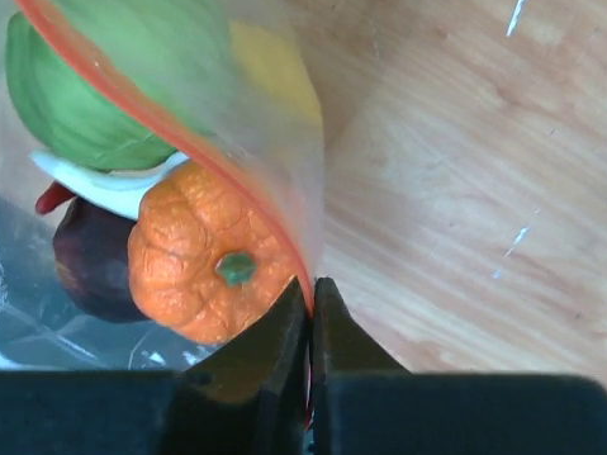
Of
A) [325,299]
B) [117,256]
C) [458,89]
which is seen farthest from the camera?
[458,89]

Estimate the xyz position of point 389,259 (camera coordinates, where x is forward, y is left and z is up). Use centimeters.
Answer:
(34.7, -6.1, -2.2)

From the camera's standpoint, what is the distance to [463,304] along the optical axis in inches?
13.58

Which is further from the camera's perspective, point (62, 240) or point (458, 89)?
point (458, 89)

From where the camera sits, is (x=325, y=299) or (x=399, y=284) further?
(x=399, y=284)

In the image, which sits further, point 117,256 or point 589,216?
point 589,216

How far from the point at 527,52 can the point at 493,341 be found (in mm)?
199

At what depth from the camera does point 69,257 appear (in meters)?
0.220

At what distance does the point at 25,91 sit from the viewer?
0.192 meters

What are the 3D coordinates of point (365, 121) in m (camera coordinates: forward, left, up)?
(0.331, -0.042, 0.072)

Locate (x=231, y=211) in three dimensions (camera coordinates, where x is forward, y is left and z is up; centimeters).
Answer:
(18.5, 2.6, 0.6)

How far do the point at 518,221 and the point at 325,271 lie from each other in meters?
0.139

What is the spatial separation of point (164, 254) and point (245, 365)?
0.111 metres

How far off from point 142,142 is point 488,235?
238 millimetres

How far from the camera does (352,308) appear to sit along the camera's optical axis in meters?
0.359

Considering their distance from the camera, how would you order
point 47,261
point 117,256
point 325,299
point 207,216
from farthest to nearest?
point 47,261, point 117,256, point 207,216, point 325,299

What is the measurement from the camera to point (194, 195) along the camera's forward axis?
7.27 inches

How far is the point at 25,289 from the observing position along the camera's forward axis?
1.285 ft

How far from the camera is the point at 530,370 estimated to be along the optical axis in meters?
0.346

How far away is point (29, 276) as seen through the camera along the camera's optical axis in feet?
1.283

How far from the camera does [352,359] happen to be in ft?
0.279

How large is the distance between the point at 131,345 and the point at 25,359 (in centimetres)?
8.7

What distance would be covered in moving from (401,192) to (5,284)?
30.9 cm
